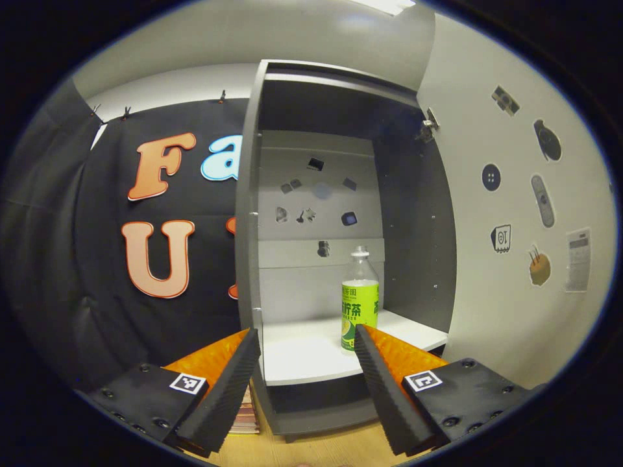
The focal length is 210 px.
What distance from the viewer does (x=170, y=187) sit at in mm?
664

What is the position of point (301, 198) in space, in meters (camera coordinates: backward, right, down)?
(-0.556, -0.027, -0.109)

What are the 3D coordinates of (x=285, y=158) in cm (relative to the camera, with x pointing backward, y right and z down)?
(-54.8, -7.1, -24.1)

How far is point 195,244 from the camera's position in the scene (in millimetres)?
676

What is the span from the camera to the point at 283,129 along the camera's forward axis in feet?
1.755

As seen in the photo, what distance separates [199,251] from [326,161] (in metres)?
0.562

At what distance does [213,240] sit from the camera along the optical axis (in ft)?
2.285

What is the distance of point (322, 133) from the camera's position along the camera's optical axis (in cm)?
57.3

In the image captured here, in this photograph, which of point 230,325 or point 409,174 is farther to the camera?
point 230,325

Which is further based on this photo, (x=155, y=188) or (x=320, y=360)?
(x=155, y=188)

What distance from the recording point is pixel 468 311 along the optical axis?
0.254 m

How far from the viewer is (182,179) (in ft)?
2.228

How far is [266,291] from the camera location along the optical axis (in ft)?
1.688

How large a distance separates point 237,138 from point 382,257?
0.748 metres

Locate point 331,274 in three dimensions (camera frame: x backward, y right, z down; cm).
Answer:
(-55.6, 5.5, 12.6)

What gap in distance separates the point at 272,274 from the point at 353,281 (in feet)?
0.871

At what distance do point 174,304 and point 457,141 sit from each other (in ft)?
3.312

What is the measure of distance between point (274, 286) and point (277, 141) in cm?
46.0

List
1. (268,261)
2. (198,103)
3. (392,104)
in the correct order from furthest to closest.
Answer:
(198,103) > (268,261) > (392,104)

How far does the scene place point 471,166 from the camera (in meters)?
0.250

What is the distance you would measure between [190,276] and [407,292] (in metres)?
0.719

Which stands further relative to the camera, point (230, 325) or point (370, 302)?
point (230, 325)

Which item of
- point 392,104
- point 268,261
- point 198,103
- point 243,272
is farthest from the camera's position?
point 198,103
